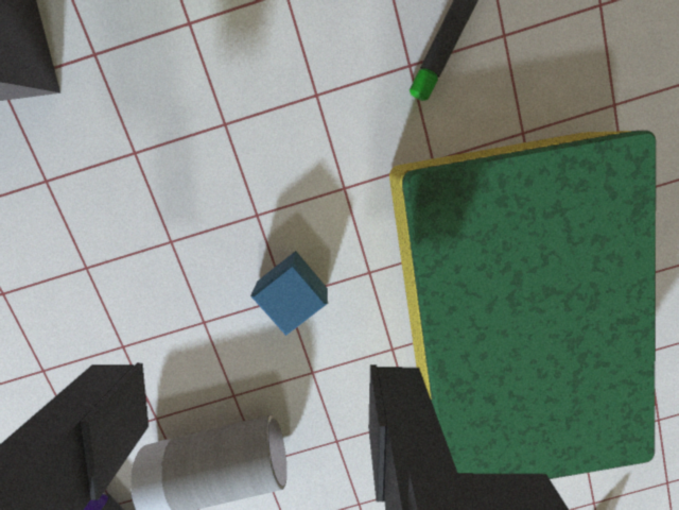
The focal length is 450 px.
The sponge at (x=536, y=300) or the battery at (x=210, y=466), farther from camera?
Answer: the battery
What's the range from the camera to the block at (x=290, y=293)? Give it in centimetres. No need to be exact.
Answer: approx. 15 centimetres
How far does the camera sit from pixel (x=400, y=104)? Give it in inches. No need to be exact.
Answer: approx. 6 inches
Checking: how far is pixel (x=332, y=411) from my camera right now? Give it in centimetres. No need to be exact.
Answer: approx. 18 centimetres
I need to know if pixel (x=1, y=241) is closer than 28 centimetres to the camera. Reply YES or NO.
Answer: YES
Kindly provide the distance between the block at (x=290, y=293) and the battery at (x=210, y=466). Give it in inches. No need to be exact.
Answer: approx. 3 inches
